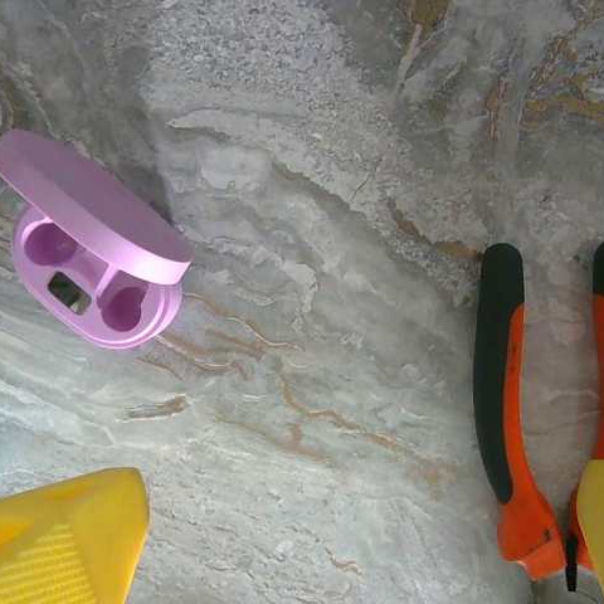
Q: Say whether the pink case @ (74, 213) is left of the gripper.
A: yes
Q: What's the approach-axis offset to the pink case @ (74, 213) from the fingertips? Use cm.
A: 5.0 centimetres
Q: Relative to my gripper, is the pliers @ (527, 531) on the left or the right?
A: right
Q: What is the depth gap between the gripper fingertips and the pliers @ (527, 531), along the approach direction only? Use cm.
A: 3.9 centimetres
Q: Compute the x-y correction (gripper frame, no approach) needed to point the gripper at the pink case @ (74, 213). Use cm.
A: left: 7.1 centimetres / up: 4.0 centimetres
